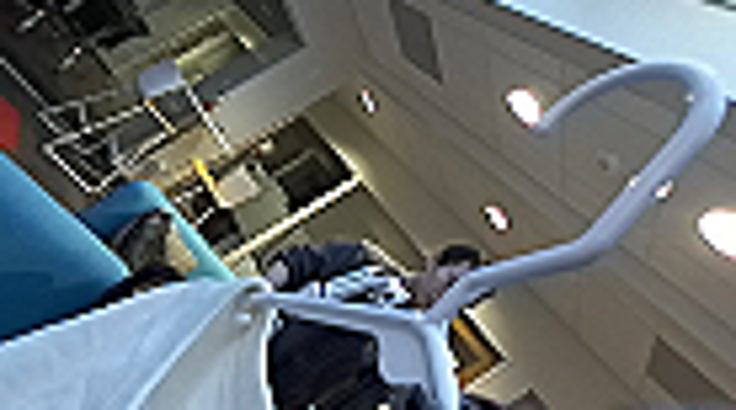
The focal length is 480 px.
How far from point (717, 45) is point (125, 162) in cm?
370.4

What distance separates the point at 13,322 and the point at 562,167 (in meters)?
2.880

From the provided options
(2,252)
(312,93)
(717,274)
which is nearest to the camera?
(2,252)

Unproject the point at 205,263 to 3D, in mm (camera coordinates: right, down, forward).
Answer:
(-682, 246, 1975)

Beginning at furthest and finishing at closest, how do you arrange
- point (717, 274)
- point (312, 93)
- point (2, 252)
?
point (312, 93) → point (717, 274) → point (2, 252)

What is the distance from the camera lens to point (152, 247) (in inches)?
66.85

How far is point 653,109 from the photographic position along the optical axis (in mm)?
2295

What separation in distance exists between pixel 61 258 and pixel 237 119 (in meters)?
3.213

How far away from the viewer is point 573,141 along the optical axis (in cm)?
283.3

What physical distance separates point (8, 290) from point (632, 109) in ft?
8.473

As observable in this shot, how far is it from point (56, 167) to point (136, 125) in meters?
0.795

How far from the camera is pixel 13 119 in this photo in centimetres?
277.4

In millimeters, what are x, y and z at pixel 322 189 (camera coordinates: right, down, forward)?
(-429, -151, 4496)

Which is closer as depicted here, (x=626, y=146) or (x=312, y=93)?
(x=626, y=146)

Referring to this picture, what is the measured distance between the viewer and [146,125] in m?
3.618

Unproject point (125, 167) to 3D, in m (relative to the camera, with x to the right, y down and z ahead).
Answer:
(-1.872, -0.288, 3.598)

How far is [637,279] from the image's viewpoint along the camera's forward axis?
2.810 m

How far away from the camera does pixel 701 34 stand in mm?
2183

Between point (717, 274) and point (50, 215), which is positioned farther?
point (717, 274)

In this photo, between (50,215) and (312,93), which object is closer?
(50,215)

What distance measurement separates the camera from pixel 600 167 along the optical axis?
109.02 inches

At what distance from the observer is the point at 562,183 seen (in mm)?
3100

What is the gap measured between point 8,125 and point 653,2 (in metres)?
3.560
